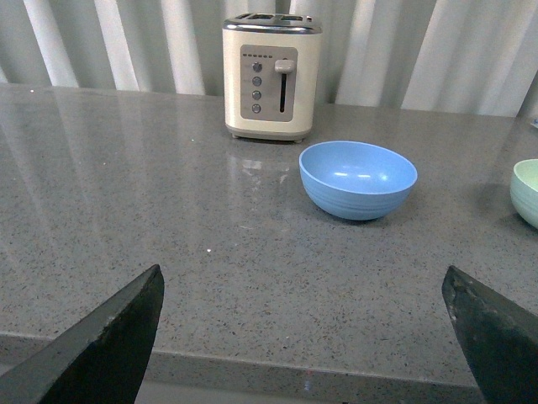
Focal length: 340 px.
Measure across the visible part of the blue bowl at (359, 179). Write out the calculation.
Physical size: about 11.5 cm
Edge pixels: (300, 172), (410, 190)
Size in the image = sqrt((410 - 300)^2 + (190 - 172)^2) = 111 px
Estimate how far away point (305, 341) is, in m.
0.25
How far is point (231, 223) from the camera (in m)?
0.38
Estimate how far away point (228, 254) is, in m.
0.33
